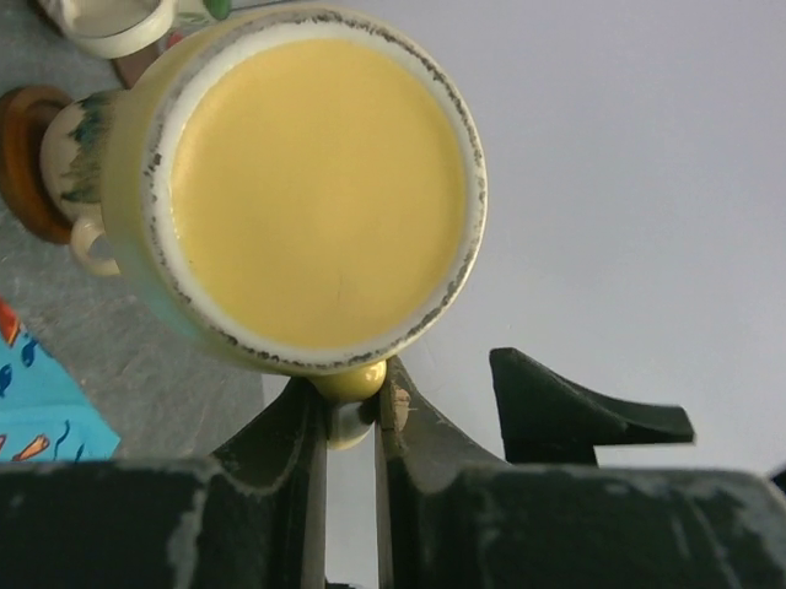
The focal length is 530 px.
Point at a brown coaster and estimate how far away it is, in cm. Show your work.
Position in the image: (30, 104)
Endpoints: (29, 229), (30, 86)
Apparent span = sqrt((30 - 29)^2 + (229 - 86)^2) = 143 px
Actual span ≈ 9.5 cm
Depth = focal length * actual span / apparent span = 530 * 9.5 / 143 = 35.2 cm
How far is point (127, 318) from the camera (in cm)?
45.4
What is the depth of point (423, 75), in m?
0.087
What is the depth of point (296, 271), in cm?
8.8
